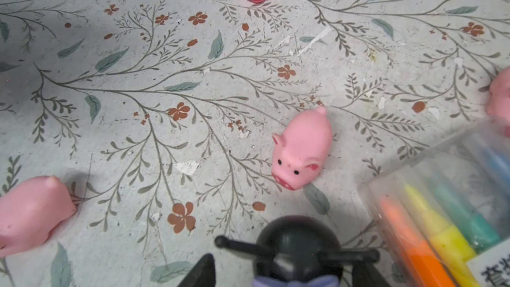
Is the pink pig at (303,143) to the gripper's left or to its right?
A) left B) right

B

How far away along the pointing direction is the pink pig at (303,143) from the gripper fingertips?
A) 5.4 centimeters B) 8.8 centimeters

A

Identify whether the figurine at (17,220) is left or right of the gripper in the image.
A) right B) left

B

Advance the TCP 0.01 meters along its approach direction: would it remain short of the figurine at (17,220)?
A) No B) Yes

B

